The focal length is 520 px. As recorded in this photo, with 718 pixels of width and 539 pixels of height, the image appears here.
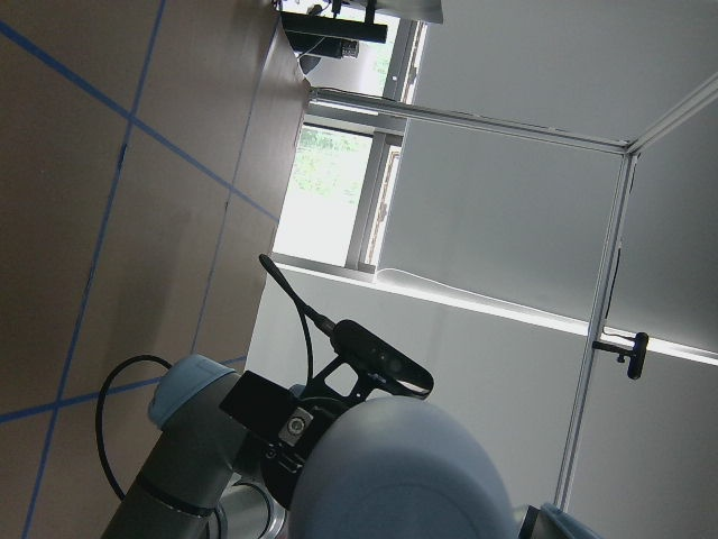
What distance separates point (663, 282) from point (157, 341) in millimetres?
2445

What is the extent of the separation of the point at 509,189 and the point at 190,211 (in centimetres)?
195.6

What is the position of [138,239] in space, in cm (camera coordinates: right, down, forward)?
(-34.0, -4.9, 80.2)

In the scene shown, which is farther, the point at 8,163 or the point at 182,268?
the point at 182,268

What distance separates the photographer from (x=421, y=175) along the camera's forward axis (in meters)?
2.635

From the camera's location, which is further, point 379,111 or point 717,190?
point 717,190

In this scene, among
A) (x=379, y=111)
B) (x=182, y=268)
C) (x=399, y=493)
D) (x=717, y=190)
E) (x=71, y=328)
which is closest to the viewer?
(x=399, y=493)

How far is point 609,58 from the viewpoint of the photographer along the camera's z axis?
2.637m

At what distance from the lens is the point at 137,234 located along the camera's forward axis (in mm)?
795

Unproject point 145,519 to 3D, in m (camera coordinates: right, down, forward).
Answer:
(-0.172, 0.200, 0.419)

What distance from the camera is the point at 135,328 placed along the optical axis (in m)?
0.849

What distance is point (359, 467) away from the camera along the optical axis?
0.253 m

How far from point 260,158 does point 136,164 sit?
51.2 cm

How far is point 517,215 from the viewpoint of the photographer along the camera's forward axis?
2.560 m

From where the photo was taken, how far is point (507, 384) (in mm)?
2501

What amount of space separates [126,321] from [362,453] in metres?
0.669

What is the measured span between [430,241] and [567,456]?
4.633 feet

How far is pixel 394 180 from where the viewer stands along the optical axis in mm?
2667

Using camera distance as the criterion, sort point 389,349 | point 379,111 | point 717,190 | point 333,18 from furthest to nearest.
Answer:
1. point 717,190
2. point 379,111
3. point 333,18
4. point 389,349

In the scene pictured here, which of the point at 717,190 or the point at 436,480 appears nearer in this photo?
the point at 436,480

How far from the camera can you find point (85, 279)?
0.697m

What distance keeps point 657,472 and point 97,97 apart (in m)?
2.772

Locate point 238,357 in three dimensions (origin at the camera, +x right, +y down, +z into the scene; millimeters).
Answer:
(-327, 233, 1411)
